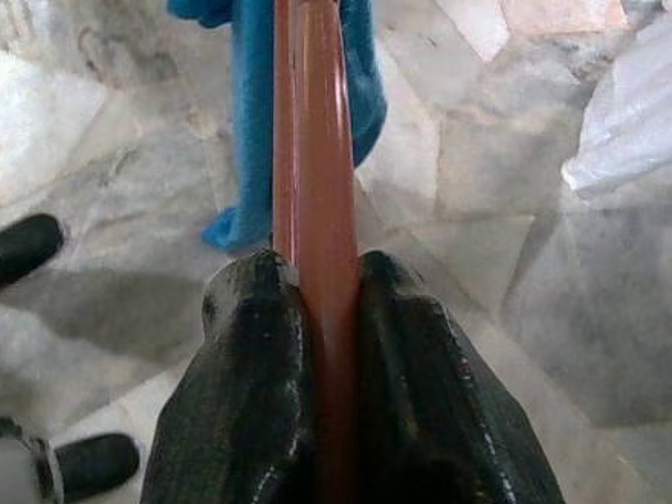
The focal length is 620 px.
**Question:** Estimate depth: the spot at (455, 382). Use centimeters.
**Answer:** 6.5

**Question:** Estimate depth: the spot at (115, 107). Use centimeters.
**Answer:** 81.0

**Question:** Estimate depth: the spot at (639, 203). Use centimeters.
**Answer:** 89.9

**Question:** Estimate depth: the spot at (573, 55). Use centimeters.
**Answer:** 95.6

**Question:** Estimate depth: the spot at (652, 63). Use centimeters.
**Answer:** 86.9

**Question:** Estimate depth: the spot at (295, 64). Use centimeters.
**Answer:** 10.8

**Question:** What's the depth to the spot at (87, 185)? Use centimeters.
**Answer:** 77.1

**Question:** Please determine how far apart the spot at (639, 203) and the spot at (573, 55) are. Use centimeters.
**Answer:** 24.1

